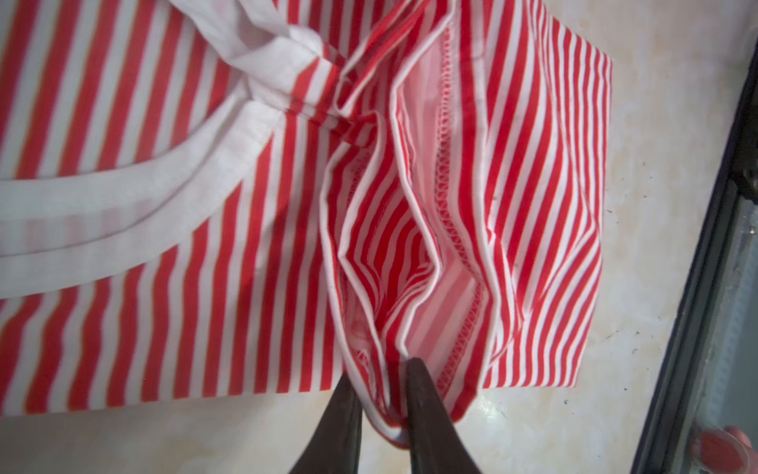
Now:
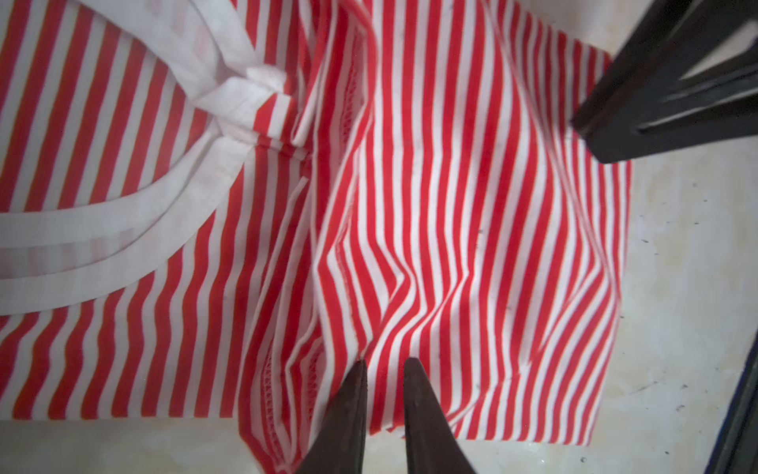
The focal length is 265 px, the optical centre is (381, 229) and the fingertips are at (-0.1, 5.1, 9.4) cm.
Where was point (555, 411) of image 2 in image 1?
[551, 356]
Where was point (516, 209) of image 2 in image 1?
[528, 178]
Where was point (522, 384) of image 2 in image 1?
[524, 334]
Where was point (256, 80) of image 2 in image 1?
[299, 42]
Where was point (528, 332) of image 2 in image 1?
[533, 288]
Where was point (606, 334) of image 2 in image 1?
[595, 287]
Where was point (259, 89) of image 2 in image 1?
[304, 51]
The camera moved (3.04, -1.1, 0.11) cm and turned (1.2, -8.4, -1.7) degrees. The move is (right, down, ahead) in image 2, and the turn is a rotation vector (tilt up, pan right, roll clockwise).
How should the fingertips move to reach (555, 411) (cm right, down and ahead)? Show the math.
Match in image 1: (551, 356)
Lens distortion: small
Corrected for the turn = (551, 356) rotated by (-1.2, 8.4, 1.7) degrees = (610, 384)
Parallax in x = 610 - 555 = 55 px
Pixels from centre = 610 - 381 = 229 px
Depth = (focal length * move right - pixels from centre * move ahead) / parallax = (265 * 3.04 - 229 * 0.11) / 55 = (805.6 - 25.19) / 55 = 780.41 / 55 = 14.2 cm
Right of the camera: about 9.3 cm
Down from the camera: about 9.1 cm
From the fingertips = (right, down, depth) - fingertips = (9.3, 9.1, 14.2) - (-0.1, 5.1, 9.4) = (9.4, 4.0, 4.8) cm
If I closed now, would that point be between the fingertips? no
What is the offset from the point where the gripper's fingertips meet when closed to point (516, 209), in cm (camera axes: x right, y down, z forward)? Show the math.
Match in image 1: (528, 178)
Lens distortion: small
Corrected for the turn = (528, 178) rotated by (-1.2, 8.4, 1.7) degrees = (585, 184)
Parallax in x = 585 - 516 = 69 px
Pixels from centre = 585 - 381 = 204 px
Depth = (focal length * move right - pixels from centre * move ahead) / parallax = (265 * 3.04 - 204 * 0.11) / 69 = (805.6 - 22.44) / 69 = 783.16 / 69 = 11.4 cm
Right of the camera = (x - centre x) * depth / focal length = (516 - 381) * 11.4 / 265 = 5.8 cm
Down from the camera = (y - centre y) * depth / focal length = (209 - 229) * 11.4 / 265 = -0.9 cm
From the fingertips = (right, down, depth) - fingertips = (5.8, -0.9, 11.4) - (-0.1, 5.1, 9.4) = (5.9, -6.0, 2.0) cm
If I closed now, would that point be between the fingertips? no
